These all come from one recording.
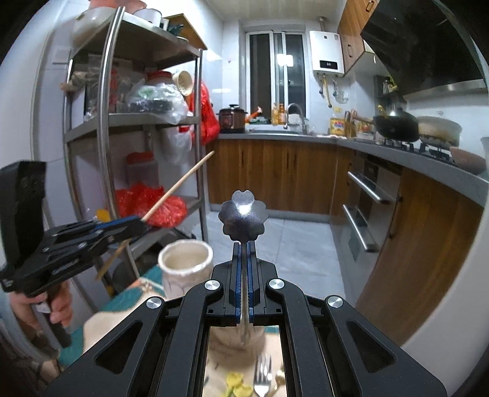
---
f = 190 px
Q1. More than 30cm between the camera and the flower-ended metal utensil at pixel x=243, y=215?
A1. Nope

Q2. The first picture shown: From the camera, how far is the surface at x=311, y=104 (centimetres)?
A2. 181.9

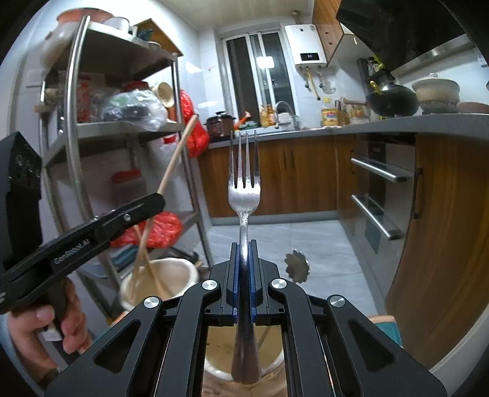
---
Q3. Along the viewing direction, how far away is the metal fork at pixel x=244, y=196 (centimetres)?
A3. 16.7

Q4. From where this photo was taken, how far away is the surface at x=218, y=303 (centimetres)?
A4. 7.2

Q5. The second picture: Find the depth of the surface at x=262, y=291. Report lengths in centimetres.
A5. 7.8

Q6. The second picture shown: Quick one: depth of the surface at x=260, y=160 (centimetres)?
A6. 153.5

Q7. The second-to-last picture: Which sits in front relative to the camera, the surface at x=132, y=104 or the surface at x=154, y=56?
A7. surface at x=132, y=104

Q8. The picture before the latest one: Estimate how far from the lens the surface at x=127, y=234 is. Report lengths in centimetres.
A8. 15.6

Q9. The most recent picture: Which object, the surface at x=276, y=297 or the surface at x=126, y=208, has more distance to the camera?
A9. surface at x=126, y=208

